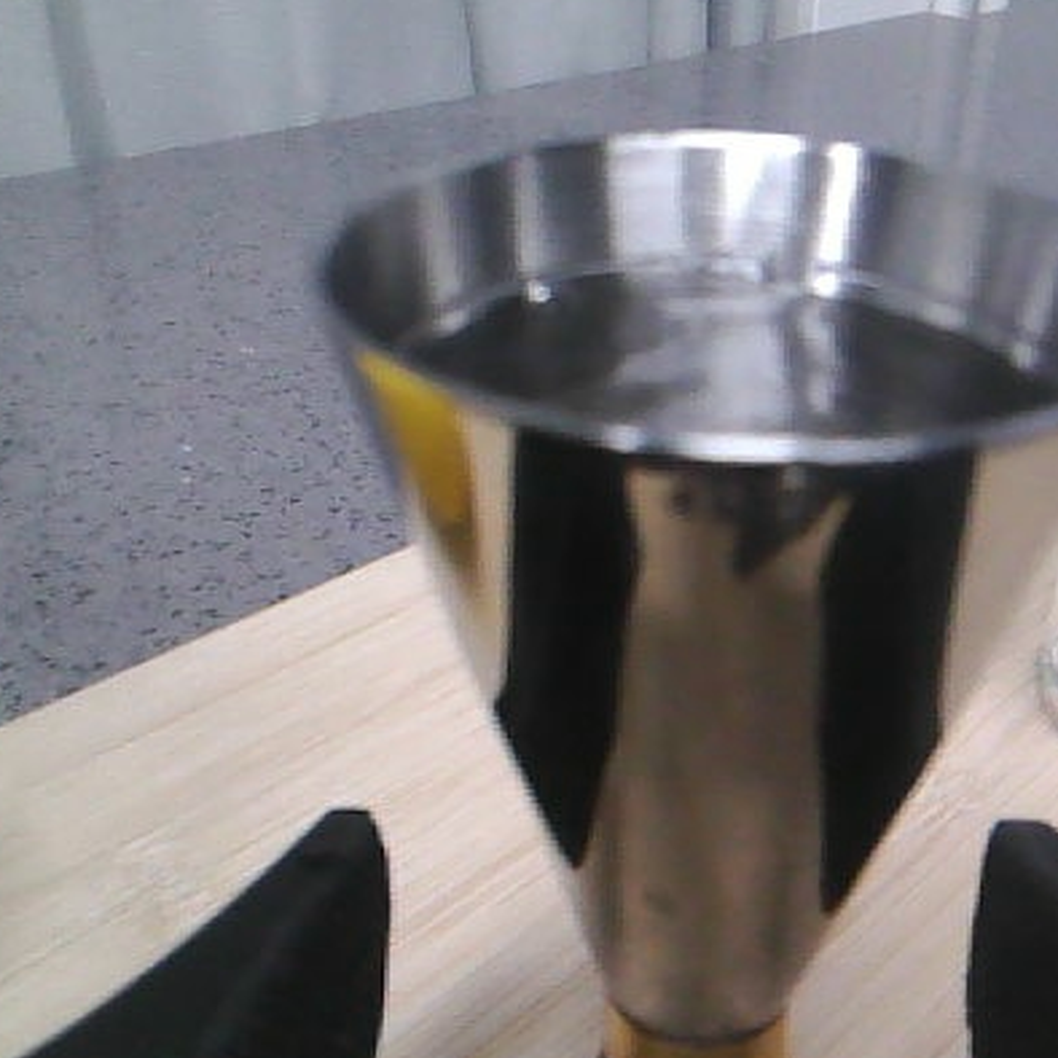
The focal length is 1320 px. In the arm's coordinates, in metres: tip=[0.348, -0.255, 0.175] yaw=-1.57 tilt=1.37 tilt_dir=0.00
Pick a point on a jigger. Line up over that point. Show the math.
Jigger: pixel (747, 414)
Spot straight below the gripper: (687, 904)
Error right in the picture ≈ 0.001 m
Error up in the picture ≈ -0.010 m (measured in the arm's xy plane; from this camera angle, the point appears above the landing spot)
Picture right, in the arm's axes = (cos(yaw), sin(yaw)) = (cos(-1.57), sin(-1.57)) = (0.001, -1.000)
Picture up, in the arm's axes = (-sin(yaw), cos(yaw)) = (1.000, 0.001)
Move = error right · picture right + error up · picture up = 0.001 · (0.001, -1.000) + (-0.010) · (1.000, 0.001) = (-0.010, -0.001) m
Target = tip + move = (0.348, -0.255) + (-0.010, -0.001) = (0.338, -0.256) m
Distance to move = √((-0.010)² + (-0.001)²) = 0.010 m
Lined up to begin with (within 0.02 m)? 0.010 < 0.02, so yes
